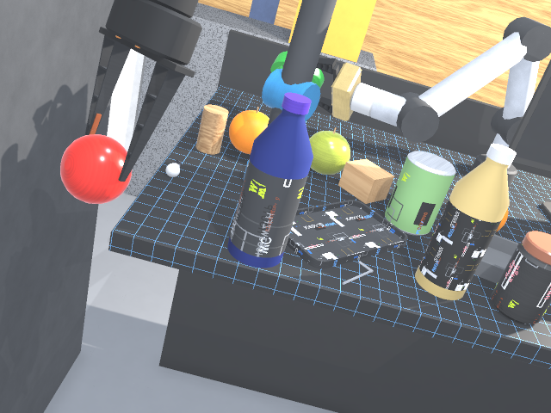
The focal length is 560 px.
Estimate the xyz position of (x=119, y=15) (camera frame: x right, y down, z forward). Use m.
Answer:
(-0.145, -0.177, 0.526)

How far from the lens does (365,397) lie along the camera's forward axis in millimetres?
1668

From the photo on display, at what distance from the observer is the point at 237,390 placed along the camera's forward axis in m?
1.688

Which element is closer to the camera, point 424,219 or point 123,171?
point 123,171

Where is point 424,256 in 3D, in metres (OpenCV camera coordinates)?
(0.192, 0.065, 0.726)

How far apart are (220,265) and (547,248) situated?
0.391 m

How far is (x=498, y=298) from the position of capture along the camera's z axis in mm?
712

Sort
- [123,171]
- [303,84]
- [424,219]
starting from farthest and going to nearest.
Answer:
[424,219], [303,84], [123,171]

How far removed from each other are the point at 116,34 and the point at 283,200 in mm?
241

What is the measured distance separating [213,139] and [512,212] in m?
0.562

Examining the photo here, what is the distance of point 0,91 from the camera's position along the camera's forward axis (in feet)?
2.654

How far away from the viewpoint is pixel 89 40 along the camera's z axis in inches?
42.65

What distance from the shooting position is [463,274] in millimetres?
694

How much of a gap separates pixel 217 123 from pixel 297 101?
32.1 centimetres

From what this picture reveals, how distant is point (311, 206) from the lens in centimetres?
81.7

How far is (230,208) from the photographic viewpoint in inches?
30.58
